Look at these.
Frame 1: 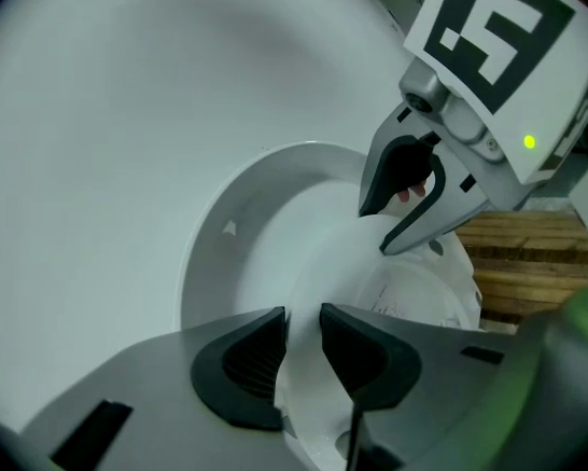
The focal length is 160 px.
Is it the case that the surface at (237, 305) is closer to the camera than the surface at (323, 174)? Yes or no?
Yes.
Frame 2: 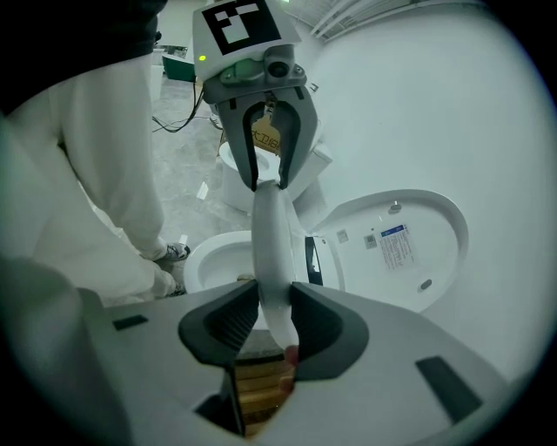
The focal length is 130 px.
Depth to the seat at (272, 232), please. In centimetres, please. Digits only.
11.5
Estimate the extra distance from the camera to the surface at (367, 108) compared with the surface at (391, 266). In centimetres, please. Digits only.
30.1
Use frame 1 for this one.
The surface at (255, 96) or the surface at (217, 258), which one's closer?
surface at (217, 258)
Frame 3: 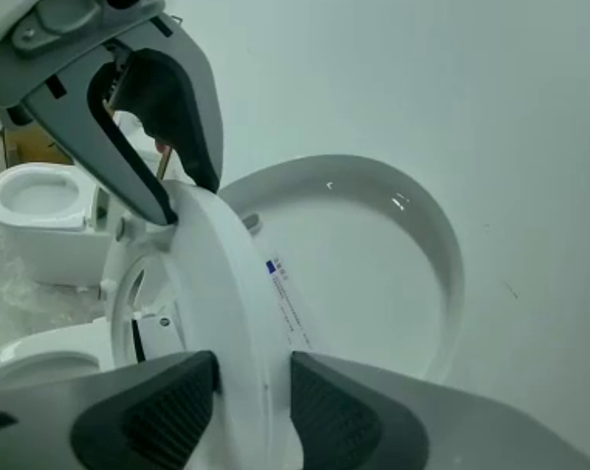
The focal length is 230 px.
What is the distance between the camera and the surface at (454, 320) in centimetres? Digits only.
18.5
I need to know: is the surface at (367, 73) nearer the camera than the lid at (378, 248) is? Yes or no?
No.
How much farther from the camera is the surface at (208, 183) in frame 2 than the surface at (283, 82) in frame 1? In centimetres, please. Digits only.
83.9
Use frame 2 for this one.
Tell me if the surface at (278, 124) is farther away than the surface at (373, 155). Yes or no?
No.
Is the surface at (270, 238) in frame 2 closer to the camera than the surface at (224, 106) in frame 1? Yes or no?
Yes.
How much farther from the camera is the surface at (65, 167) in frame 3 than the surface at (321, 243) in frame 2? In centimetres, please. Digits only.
9.2
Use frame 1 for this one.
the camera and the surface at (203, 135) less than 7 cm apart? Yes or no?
No.
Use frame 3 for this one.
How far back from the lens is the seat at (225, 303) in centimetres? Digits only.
10.5
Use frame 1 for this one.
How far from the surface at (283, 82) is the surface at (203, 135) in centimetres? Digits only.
14.0
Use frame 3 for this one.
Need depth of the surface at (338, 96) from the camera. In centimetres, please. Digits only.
34.6
